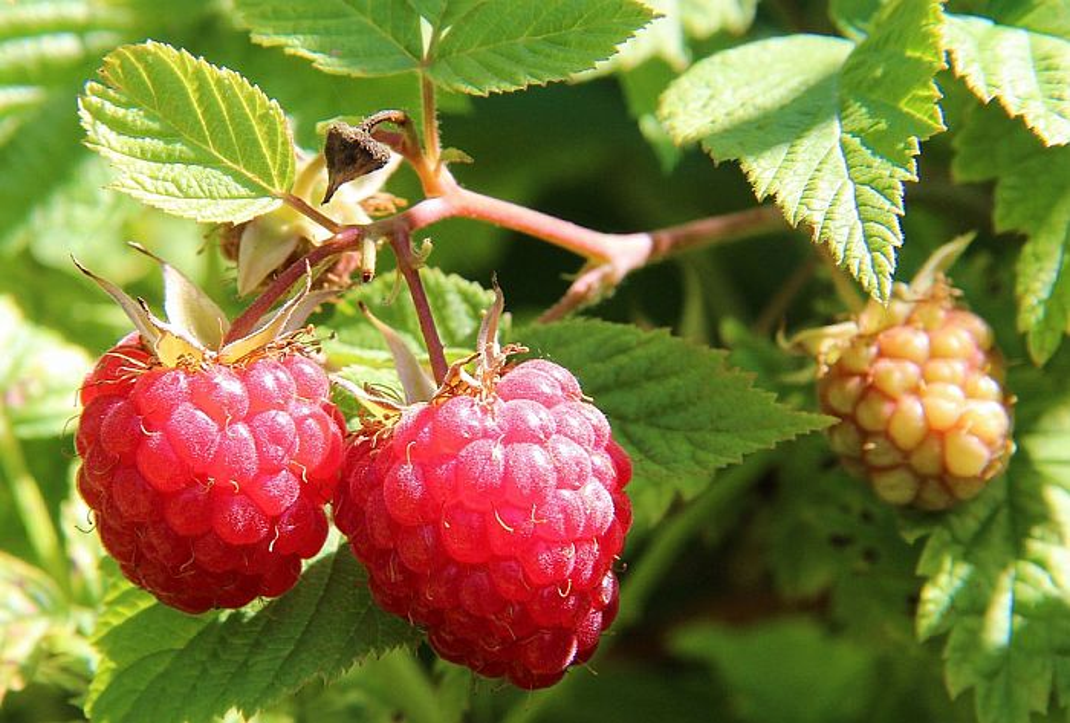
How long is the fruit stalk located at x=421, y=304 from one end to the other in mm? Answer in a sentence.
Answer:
Judging from the image, the fruit stalk located at x=421, y=304 is about 11 mm long.
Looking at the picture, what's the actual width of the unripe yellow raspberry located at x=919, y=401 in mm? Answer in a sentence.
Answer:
From the image, the width of the unripe yellow raspberry located at x=919, y=401 is estimated at 14 mm.
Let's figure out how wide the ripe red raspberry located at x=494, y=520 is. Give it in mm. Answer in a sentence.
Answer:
To fit around the ripe red raspberry located at x=494, y=520, the fingers should spread 20 mm.
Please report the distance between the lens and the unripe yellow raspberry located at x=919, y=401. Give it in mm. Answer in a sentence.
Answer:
The camera is separated from the unripe yellow raspberry located at x=919, y=401 by 159 mm.
